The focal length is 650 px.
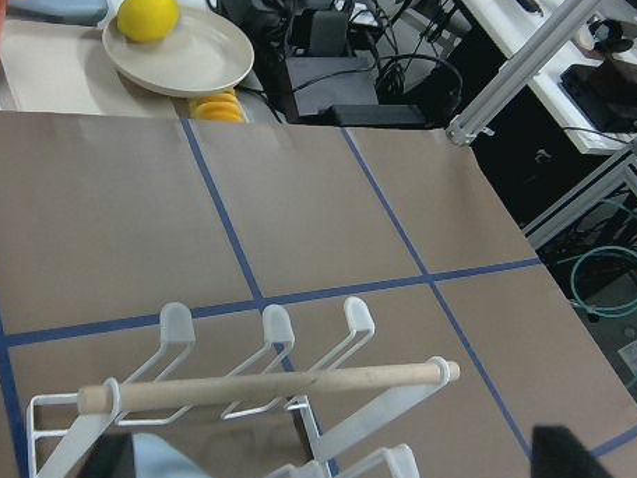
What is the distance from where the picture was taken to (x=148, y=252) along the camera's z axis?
0.59 m

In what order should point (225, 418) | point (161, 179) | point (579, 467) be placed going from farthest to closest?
point (161, 179)
point (225, 418)
point (579, 467)

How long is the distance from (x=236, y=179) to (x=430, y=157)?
345 mm

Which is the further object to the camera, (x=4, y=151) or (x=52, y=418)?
(x=4, y=151)

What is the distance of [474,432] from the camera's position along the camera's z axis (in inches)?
26.27

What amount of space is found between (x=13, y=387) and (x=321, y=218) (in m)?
0.38

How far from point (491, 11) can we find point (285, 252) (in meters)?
1.26

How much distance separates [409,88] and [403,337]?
1.582 ft

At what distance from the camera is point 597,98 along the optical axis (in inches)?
60.59

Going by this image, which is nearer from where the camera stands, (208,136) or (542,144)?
(208,136)

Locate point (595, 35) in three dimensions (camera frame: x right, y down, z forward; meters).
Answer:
(0.814, -0.598, 1.931)

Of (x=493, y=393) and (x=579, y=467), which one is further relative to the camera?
(x=493, y=393)

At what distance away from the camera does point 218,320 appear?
587mm

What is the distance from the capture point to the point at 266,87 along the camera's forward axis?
0.92 m

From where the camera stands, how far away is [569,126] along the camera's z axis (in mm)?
1487

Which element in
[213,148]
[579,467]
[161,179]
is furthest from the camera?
[213,148]

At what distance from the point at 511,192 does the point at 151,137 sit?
120.4cm

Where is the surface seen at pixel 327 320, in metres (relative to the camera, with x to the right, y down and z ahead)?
(0.009, 0.081, 0.654)

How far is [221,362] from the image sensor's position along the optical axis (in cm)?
56.4

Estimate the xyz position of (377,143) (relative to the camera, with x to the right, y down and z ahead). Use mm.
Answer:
(81, -131, 888)

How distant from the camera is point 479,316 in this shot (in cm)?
77.9

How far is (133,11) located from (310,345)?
1.623 feet

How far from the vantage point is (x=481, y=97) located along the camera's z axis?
943mm
